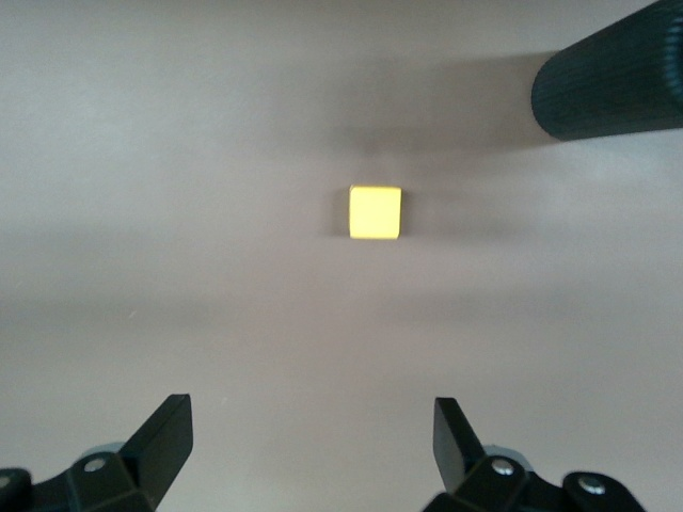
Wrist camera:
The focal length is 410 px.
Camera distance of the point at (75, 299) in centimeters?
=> 47.8 centimetres
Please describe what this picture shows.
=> A small yellow block rests on a plain grey surface between a dark cylindrical object at the upper right and two black gripper fingers at the bottom.
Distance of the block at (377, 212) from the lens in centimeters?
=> 41.2 centimetres
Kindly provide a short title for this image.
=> Yellow Block Before a Robotic Gripper
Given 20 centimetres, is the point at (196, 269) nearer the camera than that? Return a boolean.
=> false
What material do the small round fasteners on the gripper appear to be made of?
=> Shiny metal
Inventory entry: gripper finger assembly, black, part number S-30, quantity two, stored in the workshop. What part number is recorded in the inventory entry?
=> S-30
